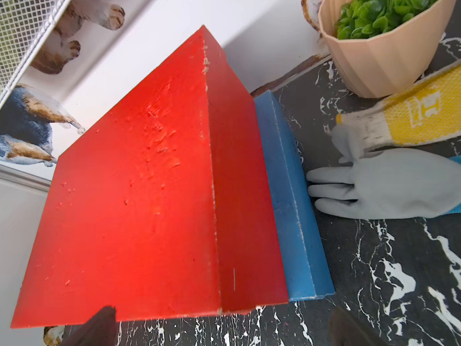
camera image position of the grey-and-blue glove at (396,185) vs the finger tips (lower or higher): Higher.
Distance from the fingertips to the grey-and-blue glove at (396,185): 11 inches.
